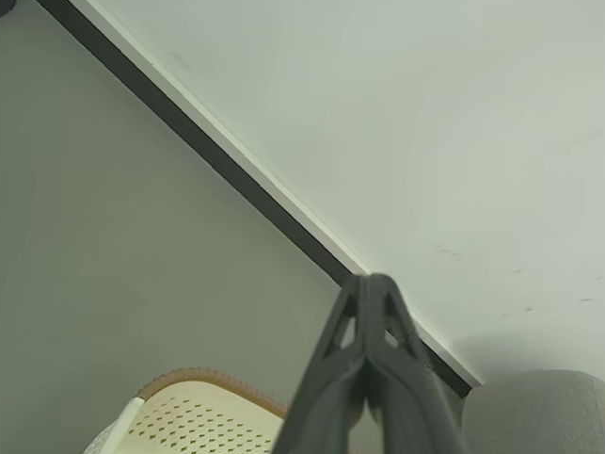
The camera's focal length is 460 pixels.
[request] Is the spot at (113, 415) nearer the camera than the spot at (223, 294) is?
[reply] yes
[request] what depth is the spot at (76, 102) at
[reply] 65 cm
[request] What's the depth to the spot at (286, 378)?
[reply] 66 cm
[request] depth from camera for the spot at (601, 246)
[reply] 65 cm
